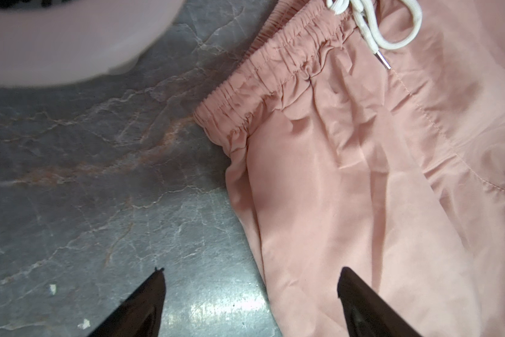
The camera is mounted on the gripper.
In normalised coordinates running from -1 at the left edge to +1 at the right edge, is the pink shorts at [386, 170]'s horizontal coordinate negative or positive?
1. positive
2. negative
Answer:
1
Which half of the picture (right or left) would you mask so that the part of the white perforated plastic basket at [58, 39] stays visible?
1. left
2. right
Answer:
2
